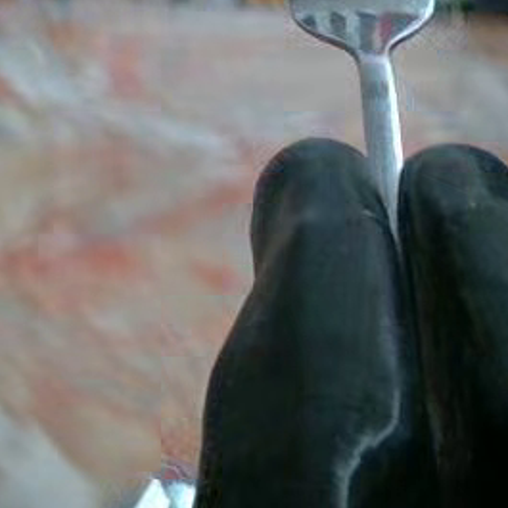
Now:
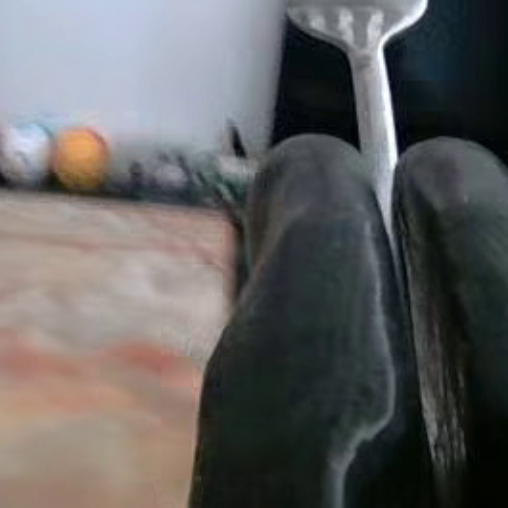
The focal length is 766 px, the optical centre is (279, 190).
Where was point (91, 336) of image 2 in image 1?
[485, 142]
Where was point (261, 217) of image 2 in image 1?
on the gripper
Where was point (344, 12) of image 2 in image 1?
moved
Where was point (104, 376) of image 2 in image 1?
out of view
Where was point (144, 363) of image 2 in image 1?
out of view
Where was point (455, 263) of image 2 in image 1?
on the gripper
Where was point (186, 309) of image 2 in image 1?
out of view
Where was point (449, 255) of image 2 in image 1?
on the gripper
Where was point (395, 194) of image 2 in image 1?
on the gripper
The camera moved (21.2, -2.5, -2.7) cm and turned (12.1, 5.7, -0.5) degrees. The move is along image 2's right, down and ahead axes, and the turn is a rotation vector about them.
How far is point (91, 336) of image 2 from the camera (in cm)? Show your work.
In image 1: (485, 142)
Lens distortion: small
Corrected for the turn = (485, 142) rotated by (-12.1, -5.7, 0.5) degrees = (406, 306)
Disparity in x = 406 - 91 = 315 px
Pixels from centre = 406 - 279 = 127 px
Depth = (focal length · move right - pixels from centre · move ahead) / disparity = (766 · 21.2 - 127 · (-2.7)) / 315 = (16239.2 - (-342.9)) / 315 = 16582.1 / 315 = 52.6 cm
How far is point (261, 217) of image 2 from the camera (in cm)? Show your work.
In image 1: it moves with the camera, so can't triangulate
Depth ≈ 8.7 cm
